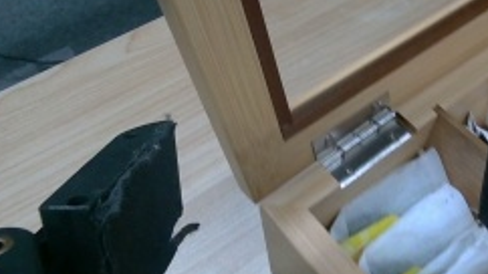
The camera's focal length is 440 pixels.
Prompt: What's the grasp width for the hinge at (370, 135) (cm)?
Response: roughly 1.9cm

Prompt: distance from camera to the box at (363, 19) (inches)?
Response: roughly 12.3in

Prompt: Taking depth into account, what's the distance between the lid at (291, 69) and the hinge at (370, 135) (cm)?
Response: roughly 13.2cm

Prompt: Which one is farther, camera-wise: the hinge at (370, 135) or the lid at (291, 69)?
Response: the lid

